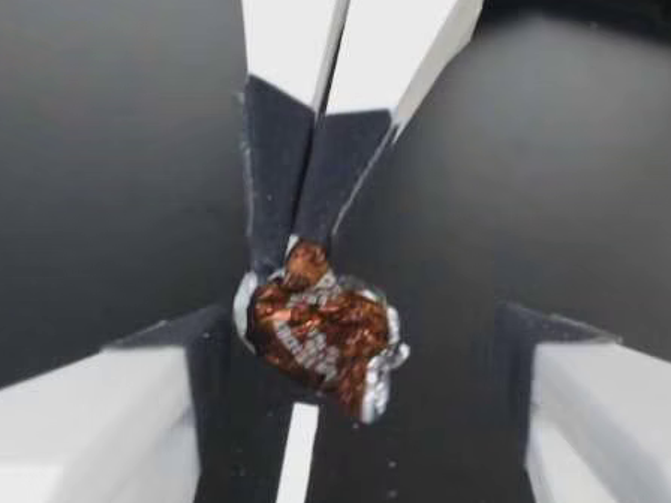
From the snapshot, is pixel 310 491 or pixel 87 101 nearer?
pixel 310 491

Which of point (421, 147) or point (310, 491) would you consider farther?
point (421, 147)

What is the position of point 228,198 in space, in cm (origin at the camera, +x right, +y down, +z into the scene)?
(-4.5, -2.2, 40.8)

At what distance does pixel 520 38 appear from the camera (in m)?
0.539

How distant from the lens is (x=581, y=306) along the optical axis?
0.401 meters

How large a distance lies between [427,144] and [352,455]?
7.14 inches

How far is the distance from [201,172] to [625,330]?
0.192 meters

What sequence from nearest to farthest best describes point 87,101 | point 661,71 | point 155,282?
point 155,282
point 87,101
point 661,71

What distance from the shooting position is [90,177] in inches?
15.85

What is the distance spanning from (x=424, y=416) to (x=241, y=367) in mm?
69

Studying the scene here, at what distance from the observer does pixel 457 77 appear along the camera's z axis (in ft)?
1.643

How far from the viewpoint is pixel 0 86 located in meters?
0.432

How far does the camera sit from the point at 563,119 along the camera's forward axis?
0.493 meters

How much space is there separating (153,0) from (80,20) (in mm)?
42

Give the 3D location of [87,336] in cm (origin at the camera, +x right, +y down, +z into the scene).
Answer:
(-8.9, 3.0, 34.6)

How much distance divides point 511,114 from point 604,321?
136mm

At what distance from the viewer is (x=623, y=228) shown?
441 millimetres

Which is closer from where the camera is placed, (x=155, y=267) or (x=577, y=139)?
(x=155, y=267)

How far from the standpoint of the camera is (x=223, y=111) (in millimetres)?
447

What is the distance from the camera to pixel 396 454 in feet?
1.095

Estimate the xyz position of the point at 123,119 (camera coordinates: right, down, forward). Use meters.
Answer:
(-0.094, -0.059, 0.432)

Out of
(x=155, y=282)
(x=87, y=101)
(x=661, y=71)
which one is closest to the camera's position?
(x=155, y=282)

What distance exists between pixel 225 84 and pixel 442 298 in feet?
0.511
